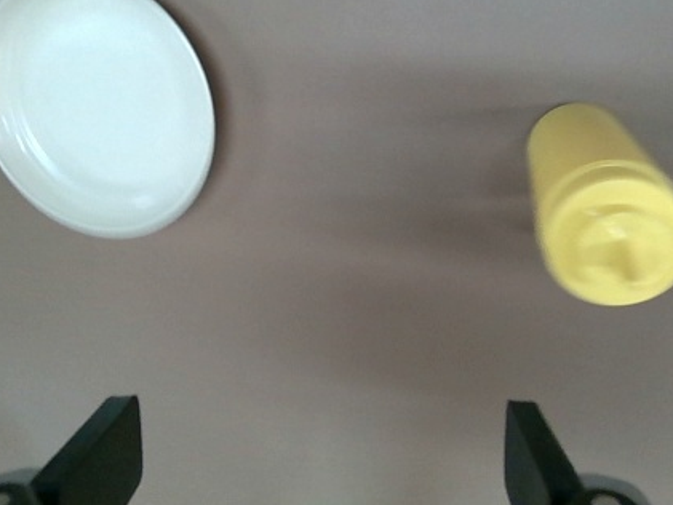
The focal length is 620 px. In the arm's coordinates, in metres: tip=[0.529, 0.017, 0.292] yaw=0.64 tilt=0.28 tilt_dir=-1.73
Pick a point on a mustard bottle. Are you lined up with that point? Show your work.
Mustard bottle: pixel (609, 210)
Spot straight below the gripper: (432, 147)
Error right in the image ≈ 0.090 m
Error up in the image ≈ 0.017 m (as if seen from straight overhead; perspective puts the point's pixel below the landing spot)
Image right, in the arm's axes = (cos(yaw), sin(yaw)) = (cos(0.64), sin(0.64)) = (0.802, 0.597)
Image up, in the arm's axes = (-sin(yaw), cos(yaw)) = (-0.597, 0.802)
Move = error right * image right + error up * image up = 0.090 * (0.802, 0.597) + 0.017 * (-0.597, 0.802) = (0.062, 0.067) m
Goal = tip + move = (0.529, 0.017) + (0.062, 0.067) = (0.591, 0.084) m
Distance to move = sqrt(0.062^2 + 0.067^2) = 0.091 m
Lined up (within 0.02 m)? 0.091 >= 0.02, so no
